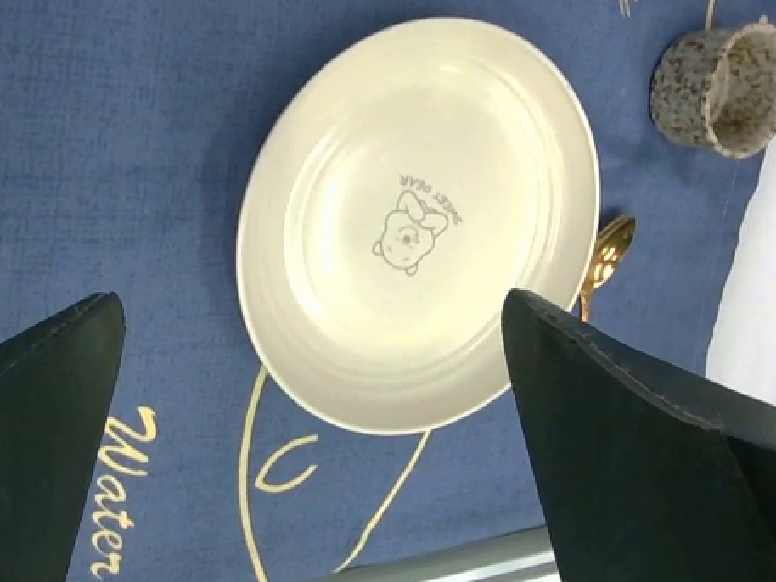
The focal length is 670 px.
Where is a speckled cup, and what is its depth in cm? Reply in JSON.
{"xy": [741, 85], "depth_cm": 38.7}
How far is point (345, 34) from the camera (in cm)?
29.2
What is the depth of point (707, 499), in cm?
7.2
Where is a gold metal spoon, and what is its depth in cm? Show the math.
Location: (612, 243)
Endpoints: (581, 305), (626, 216)
Apparent size = sqrt((626 - 581)^2 + (305 - 216)^2) = 100 px
Physical size: about 5.9 cm
Depth = focal length * physical size / apparent size = 670 * 5.9 / 100 = 39.5 cm
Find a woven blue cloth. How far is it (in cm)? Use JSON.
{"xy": [38, 31], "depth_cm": 24.4}
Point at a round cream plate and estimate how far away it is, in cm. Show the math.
Location: (423, 184)
Endpoints: (285, 390), (544, 58)
Apparent size = sqrt((544 - 285)^2 + (390 - 58)^2) = 421 px
Physical size: about 19.5 cm
Depth = focal length * physical size / apparent size = 670 * 19.5 / 421 = 31.0 cm
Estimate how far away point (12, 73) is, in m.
0.24
